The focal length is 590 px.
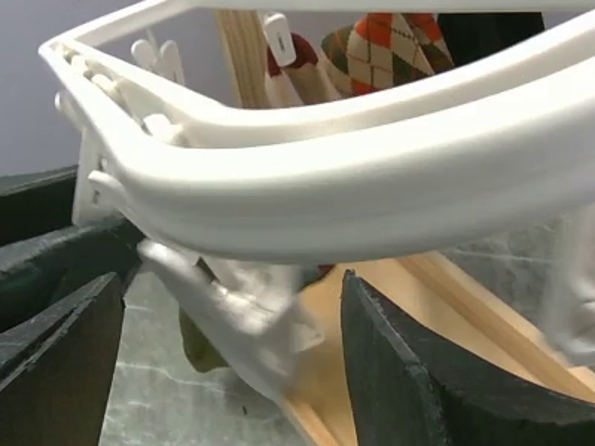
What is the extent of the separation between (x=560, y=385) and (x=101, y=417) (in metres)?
0.542

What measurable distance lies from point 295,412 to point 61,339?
1.592 feet

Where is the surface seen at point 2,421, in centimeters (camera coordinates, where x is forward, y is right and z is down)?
(7.7, -4.0, 2.7)

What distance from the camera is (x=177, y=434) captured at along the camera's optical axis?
60.8 centimetres

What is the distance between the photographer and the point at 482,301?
0.617m

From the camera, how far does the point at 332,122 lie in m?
0.111

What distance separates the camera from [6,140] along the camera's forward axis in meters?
0.625

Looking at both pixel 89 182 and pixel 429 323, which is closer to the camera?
pixel 89 182

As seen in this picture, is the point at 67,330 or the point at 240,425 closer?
the point at 67,330

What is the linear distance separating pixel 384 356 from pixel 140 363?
0.624m

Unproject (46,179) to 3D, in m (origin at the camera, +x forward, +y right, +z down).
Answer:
(0.219, -0.097, -0.017)

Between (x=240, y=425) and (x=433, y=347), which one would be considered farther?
(x=240, y=425)

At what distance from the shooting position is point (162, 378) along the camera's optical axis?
2.158 feet

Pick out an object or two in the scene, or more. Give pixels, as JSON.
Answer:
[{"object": "blurred clip", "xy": [223, 317]}]

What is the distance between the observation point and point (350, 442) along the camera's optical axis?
0.564 m

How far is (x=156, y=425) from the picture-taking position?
2.026 ft

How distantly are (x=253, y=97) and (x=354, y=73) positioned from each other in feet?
0.453

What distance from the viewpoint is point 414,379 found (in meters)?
0.084
